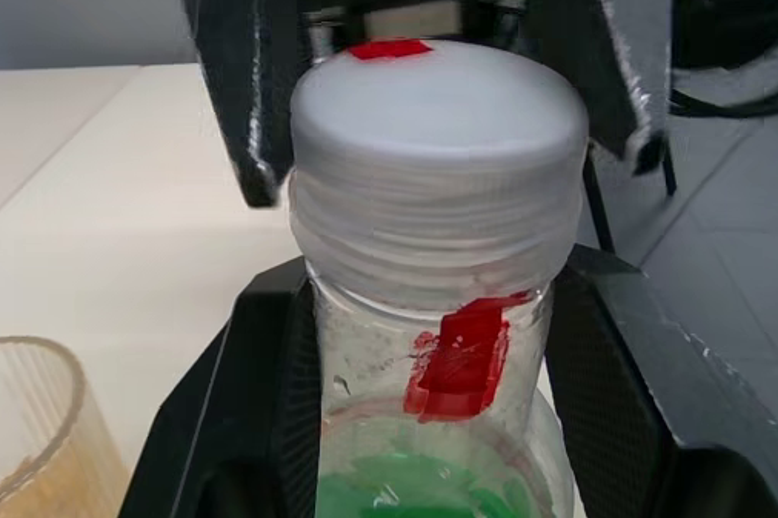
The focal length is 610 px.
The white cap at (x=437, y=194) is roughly 1.3in across.
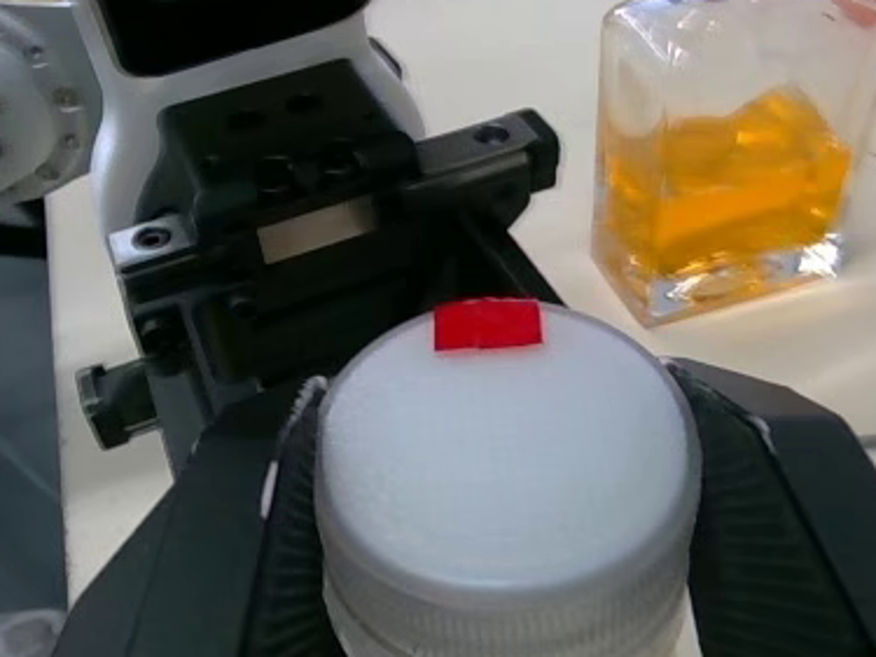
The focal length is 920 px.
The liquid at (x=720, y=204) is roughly 3.8in across.
